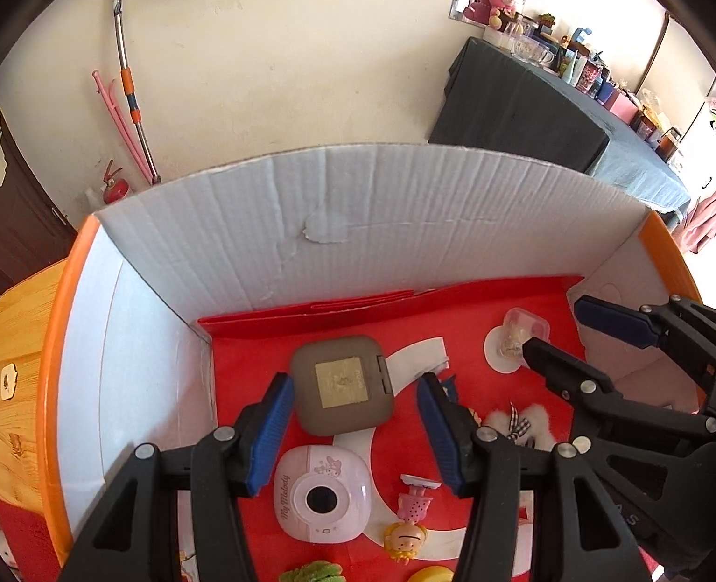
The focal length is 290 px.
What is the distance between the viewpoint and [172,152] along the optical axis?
861mm

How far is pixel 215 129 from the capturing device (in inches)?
33.55

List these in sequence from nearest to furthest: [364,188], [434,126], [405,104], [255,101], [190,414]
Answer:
[364,188], [190,414], [255,101], [405,104], [434,126]

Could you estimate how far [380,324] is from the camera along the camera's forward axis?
0.16 m

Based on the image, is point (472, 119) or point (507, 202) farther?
point (472, 119)

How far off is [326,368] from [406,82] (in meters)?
1.13

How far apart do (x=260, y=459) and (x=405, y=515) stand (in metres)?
0.09

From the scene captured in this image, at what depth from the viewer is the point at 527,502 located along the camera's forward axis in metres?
0.09

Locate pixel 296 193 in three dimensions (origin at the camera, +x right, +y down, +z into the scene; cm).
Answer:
(-1.9, -3.0, 8.2)

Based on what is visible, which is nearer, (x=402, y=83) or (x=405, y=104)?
(x=402, y=83)

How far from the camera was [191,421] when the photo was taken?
109 mm

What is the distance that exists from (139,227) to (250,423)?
0.240ft

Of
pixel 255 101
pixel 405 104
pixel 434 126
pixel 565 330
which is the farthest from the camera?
pixel 434 126

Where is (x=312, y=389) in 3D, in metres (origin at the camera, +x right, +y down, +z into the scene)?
(-0.022, 0.047, 0.128)

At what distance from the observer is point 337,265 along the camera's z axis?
11.6cm

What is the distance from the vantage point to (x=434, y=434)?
8.8cm

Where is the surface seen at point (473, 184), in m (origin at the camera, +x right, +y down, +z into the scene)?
(0.041, -0.038, 0.091)

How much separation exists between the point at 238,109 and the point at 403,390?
1076 millimetres

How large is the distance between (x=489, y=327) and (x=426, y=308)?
48 millimetres

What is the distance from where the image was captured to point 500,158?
0.273 feet

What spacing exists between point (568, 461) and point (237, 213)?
0.12 metres

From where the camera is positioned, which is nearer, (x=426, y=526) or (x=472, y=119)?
(x=426, y=526)

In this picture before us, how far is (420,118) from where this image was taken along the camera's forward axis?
1.04 meters
